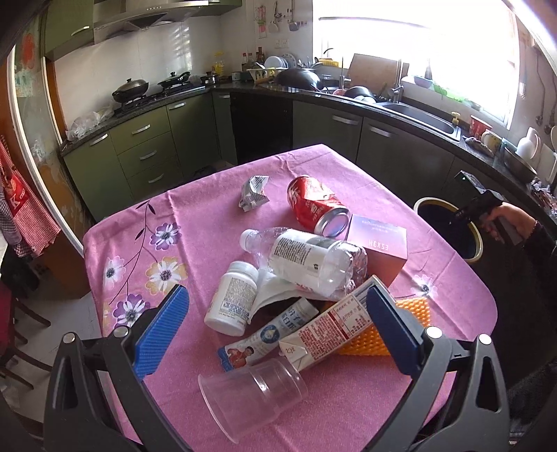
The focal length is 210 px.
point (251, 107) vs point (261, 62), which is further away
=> Point (261, 62).
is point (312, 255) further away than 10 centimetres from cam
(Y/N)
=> Y.
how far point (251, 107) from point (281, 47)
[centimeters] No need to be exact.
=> Roughly 76 centimetres.
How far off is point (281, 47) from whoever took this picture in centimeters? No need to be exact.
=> Roughly 130 centimetres.
